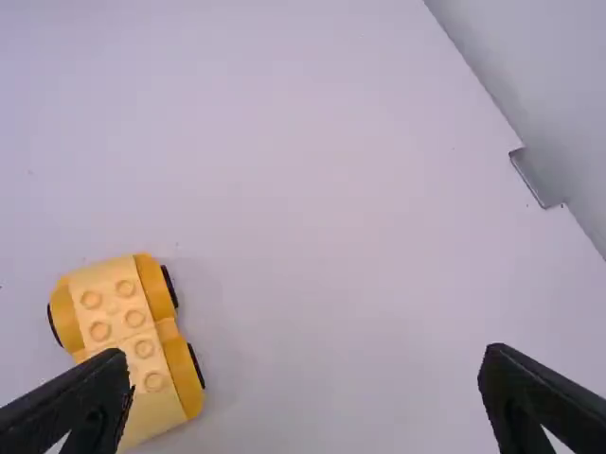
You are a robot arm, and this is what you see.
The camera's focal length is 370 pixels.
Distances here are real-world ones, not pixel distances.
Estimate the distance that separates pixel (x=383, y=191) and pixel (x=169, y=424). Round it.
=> 22 cm.
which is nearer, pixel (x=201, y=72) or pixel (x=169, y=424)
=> Pixel (x=169, y=424).
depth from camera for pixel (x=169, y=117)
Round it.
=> 28 cm.
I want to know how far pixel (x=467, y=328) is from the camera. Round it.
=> 27 cm.
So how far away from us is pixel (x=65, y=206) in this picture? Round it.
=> 23 cm.
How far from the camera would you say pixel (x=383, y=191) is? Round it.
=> 30 cm.
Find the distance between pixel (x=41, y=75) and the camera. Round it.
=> 26 cm.
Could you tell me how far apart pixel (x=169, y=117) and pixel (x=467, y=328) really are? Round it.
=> 27 cm.
